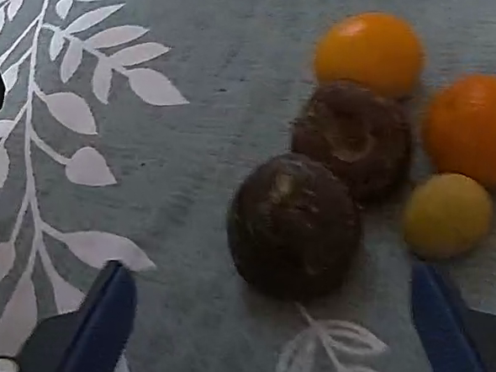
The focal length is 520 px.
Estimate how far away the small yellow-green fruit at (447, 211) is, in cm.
15.7
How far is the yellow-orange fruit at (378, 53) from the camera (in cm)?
19.6
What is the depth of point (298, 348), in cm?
14.4
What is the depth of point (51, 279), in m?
0.173
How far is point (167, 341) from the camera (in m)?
0.151
